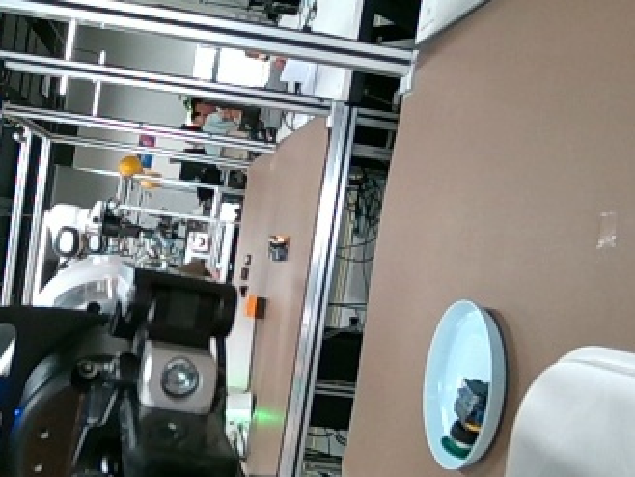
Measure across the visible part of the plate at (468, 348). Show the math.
Physical size ≈ 17.6 cm
Opposite edges: (464, 302), (464, 466)
Size in the image = 466 − 302 = 164 px
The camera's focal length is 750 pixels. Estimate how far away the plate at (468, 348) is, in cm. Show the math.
Depth = focal length × physical size / size in the image = 750 × 17.6 / 164 = 80.5 cm
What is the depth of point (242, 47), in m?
1.283
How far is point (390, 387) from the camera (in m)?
1.115
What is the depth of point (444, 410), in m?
0.838
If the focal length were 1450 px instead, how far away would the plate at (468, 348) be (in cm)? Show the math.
Depth = focal length × physical size / size in the image = 1450 × 17.6 / 164 = 155.6 cm
